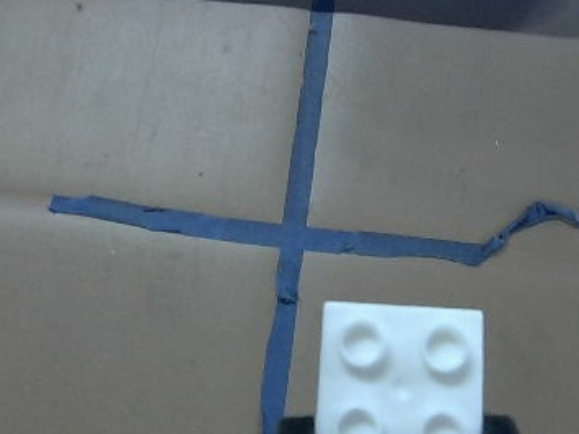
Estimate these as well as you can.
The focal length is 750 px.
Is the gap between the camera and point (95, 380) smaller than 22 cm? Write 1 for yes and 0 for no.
0
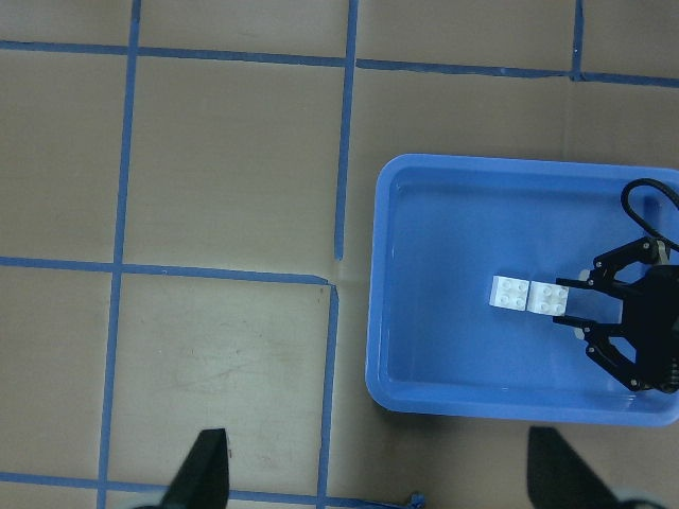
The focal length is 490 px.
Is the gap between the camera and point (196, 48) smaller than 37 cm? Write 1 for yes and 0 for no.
0
